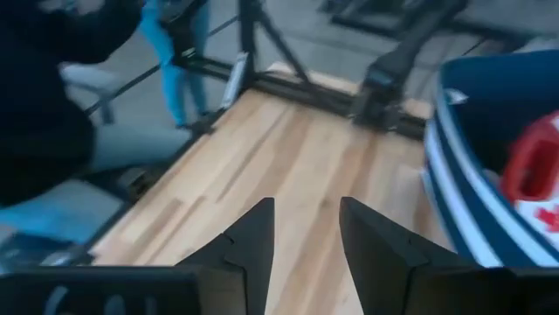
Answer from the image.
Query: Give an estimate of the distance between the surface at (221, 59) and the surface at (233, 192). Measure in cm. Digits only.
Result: 53.1
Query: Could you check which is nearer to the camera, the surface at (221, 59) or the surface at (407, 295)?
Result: surface at (407, 295)
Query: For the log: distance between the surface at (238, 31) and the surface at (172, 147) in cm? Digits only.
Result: 34.3
